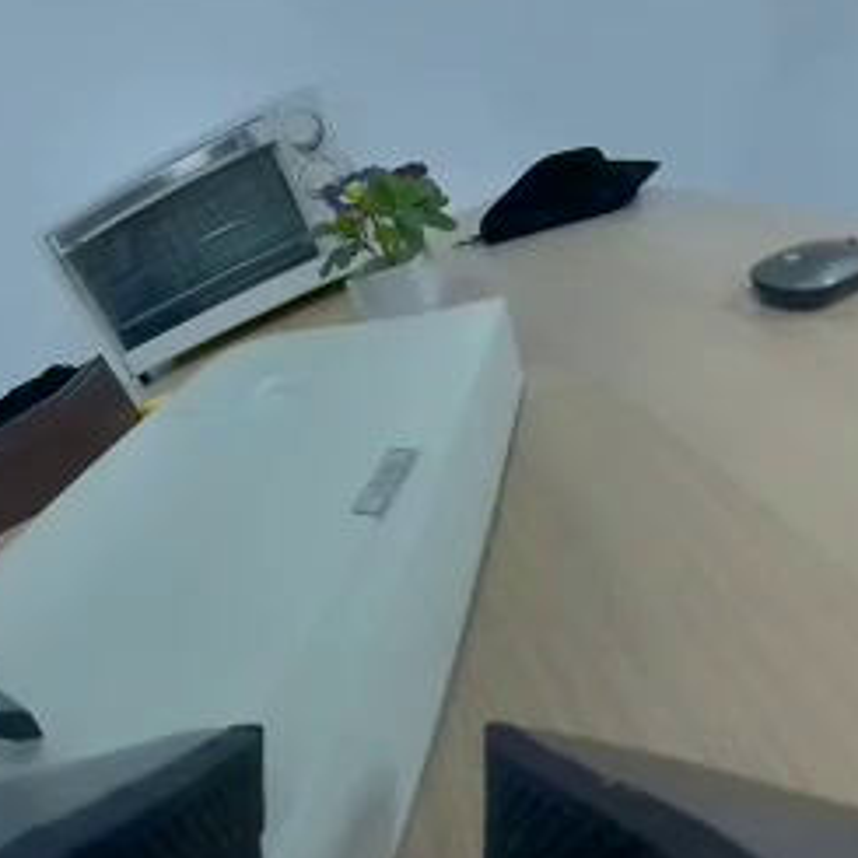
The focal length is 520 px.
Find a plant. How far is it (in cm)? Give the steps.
Position in the image: (379, 218)
Edge pixels: (328, 228), (445, 203)
Size in the image = √((445 - 328)² + (228 - 203)²) = 120 px
Actual size ≈ 9.8 cm
Depth = focal length × actual size / size in the image = 520 × 9.8 / 120 = 42.5 cm
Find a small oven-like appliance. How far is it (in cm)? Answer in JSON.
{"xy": [183, 239], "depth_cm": 65.3}
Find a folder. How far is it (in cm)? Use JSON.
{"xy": [267, 516], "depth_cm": 17.2}
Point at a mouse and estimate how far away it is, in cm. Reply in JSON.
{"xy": [821, 271], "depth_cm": 24.7}
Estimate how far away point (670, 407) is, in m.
0.240
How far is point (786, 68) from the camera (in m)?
0.788
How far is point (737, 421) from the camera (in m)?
0.212
